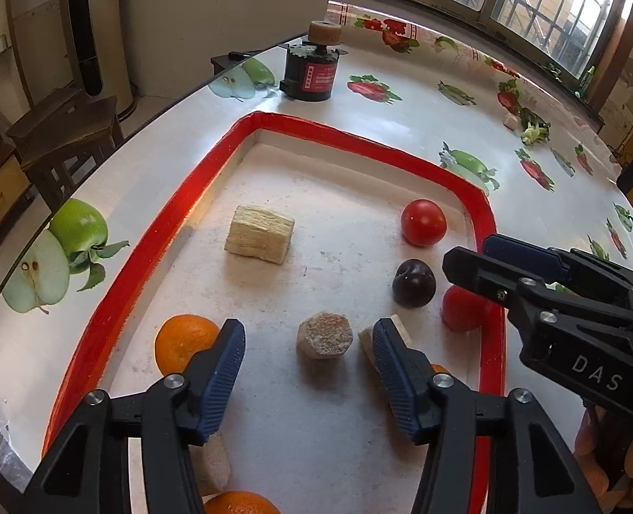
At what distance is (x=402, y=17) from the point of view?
859mm

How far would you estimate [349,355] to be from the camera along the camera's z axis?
14.6cm

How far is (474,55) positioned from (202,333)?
57.6 cm

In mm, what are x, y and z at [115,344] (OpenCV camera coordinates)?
(-101, 45, 114)

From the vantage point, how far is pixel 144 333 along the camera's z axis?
0.130 m

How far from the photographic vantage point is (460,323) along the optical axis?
15.2 centimetres

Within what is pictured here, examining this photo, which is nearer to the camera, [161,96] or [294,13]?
[294,13]

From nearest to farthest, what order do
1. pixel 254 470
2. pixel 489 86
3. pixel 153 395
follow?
pixel 153 395
pixel 254 470
pixel 489 86

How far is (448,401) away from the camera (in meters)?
0.068

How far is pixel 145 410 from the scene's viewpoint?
62 mm

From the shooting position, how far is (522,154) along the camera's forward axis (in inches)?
13.15

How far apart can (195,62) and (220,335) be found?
5.804 ft

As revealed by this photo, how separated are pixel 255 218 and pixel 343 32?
1.615ft

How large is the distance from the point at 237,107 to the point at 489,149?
315 mm

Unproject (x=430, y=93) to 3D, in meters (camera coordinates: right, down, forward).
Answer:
(0.180, -0.253, 0.370)

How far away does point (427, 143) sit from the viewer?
279 mm

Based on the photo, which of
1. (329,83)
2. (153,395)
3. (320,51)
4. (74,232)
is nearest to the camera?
(153,395)

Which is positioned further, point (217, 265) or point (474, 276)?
point (217, 265)

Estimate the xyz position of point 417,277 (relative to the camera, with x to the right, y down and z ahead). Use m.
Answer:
(0.057, 0.011, 0.153)

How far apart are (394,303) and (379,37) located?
0.526 m

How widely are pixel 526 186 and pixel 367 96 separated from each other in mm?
233

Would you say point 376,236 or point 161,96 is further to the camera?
point 161,96

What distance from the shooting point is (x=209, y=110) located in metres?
0.227
